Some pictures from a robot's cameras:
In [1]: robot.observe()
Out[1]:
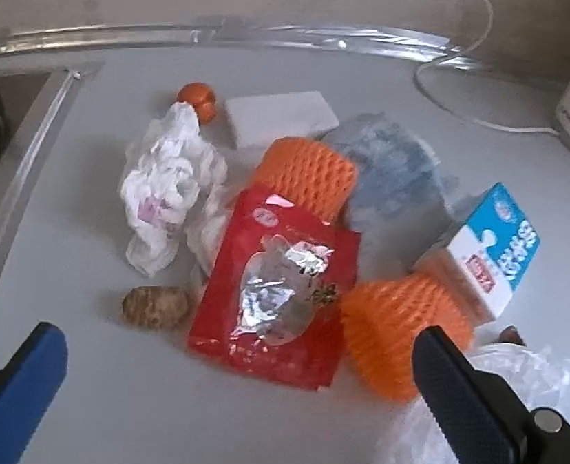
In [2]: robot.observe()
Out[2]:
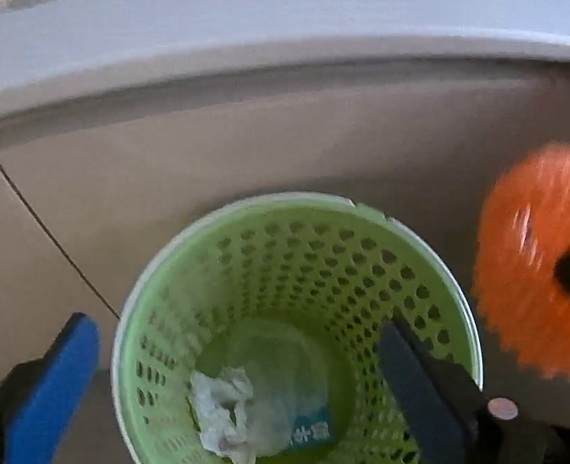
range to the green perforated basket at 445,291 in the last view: 12.4 in.
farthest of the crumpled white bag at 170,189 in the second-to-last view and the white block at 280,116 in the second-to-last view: The white block.
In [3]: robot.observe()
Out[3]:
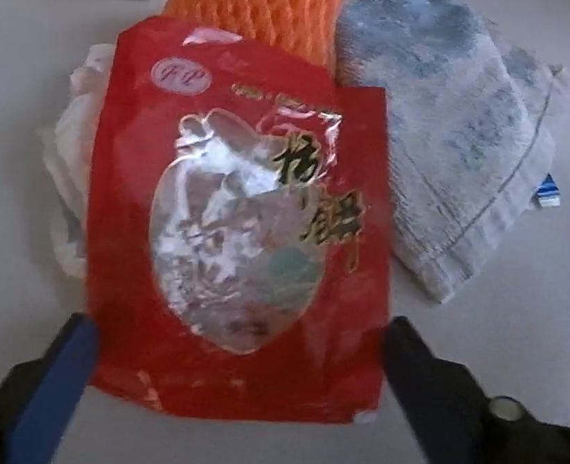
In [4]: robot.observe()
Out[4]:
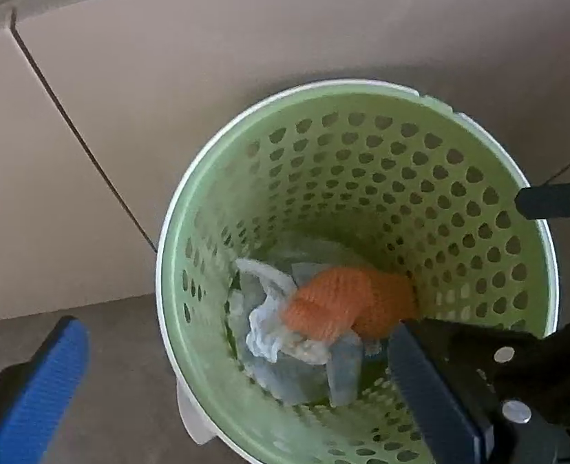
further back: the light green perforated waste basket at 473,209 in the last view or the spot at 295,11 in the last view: The light green perforated waste basket at 473,209 in the last view.
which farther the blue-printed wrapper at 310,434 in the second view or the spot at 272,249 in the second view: The blue-printed wrapper at 310,434 in the second view.
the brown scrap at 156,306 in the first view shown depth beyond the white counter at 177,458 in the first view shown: 1.4 in.
